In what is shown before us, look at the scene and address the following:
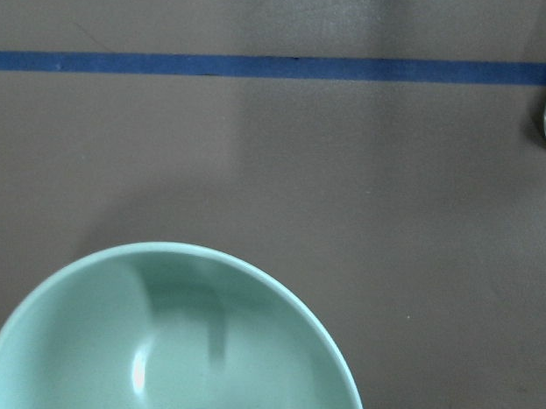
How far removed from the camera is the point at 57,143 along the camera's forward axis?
200 millimetres

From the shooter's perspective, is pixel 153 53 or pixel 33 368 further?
pixel 153 53

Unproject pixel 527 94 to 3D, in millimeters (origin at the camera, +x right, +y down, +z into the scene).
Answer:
(111, -48, 176)

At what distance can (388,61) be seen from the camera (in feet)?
0.599

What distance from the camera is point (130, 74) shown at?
19.7 centimetres

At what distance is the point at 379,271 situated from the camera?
182 mm

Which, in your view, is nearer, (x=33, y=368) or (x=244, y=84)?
(x=33, y=368)

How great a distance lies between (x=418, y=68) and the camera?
0.181m

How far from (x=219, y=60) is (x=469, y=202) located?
0.131 meters

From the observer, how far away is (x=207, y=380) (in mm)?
179

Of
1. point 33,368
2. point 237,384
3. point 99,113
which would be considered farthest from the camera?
point 99,113

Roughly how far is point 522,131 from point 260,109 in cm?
11.6

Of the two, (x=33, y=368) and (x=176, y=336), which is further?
(x=176, y=336)

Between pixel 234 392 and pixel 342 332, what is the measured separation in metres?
0.054

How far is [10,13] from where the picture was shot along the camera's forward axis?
20.5 cm

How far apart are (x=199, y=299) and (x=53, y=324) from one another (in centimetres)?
5.6

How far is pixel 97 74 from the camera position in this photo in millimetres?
199

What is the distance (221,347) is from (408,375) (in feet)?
0.275

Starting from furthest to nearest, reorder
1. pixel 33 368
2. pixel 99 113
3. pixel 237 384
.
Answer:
pixel 99 113, pixel 237 384, pixel 33 368

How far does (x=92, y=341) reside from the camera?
167 millimetres

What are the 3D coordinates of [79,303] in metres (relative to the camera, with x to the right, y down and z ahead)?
(-0.074, 0.038, 0.155)

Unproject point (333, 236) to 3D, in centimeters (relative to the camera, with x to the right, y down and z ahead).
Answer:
(2.7, 1.4, 18.4)

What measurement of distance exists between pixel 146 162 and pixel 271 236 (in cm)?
7.0
